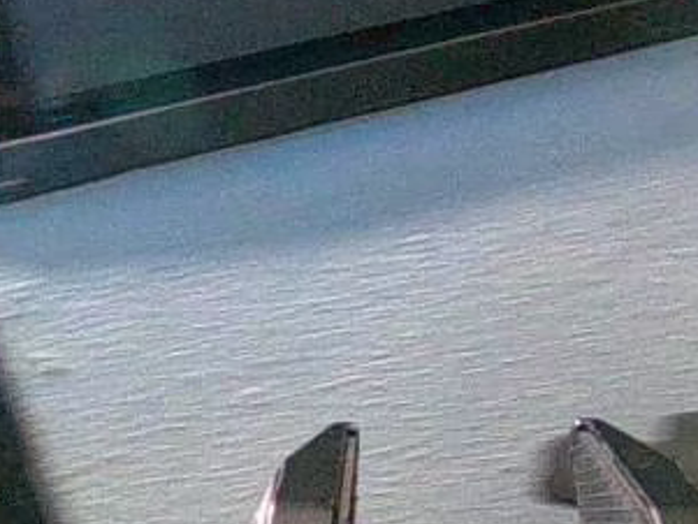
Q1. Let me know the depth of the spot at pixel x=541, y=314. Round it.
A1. around 49 cm

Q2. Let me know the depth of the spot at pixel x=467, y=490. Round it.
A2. around 47 cm

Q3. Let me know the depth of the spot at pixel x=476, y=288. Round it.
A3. around 48 cm

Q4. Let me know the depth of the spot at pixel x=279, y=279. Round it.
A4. around 45 cm

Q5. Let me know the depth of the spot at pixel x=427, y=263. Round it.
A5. around 47 cm

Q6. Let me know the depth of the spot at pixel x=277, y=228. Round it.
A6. around 45 cm

